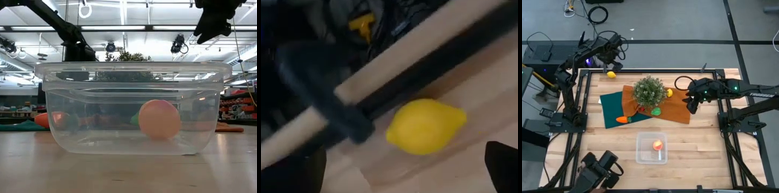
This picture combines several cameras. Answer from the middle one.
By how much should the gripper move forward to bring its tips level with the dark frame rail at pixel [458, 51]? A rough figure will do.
8 centimeters

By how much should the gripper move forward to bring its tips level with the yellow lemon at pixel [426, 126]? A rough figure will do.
6 centimeters

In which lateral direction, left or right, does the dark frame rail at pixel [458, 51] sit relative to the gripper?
Right

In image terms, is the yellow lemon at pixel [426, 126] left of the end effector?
No

